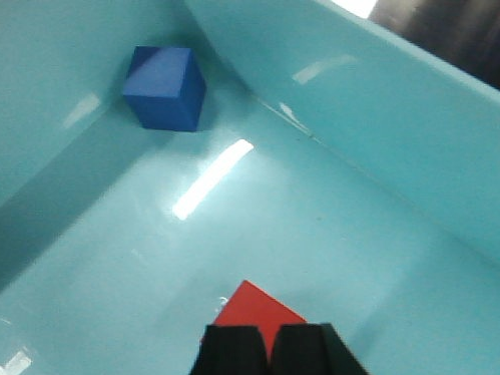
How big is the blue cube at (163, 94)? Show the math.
Real span ≈ 4.6 cm
Edges: (161, 128), (166, 47)
Span in pixels = √((166 - 161)² + (128 - 47)²) = 81 px
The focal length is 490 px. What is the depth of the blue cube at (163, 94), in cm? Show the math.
Distance = focal length × real span / span in pixels = 490 × 4.6 / 81 = 27.8 cm
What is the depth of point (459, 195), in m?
0.228
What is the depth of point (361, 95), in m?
0.230
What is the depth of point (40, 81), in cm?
26.5
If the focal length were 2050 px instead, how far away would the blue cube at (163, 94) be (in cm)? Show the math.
Distance = focal length × real span / span in pixels = 2050 × 4.6 / 81 = 116.4 cm
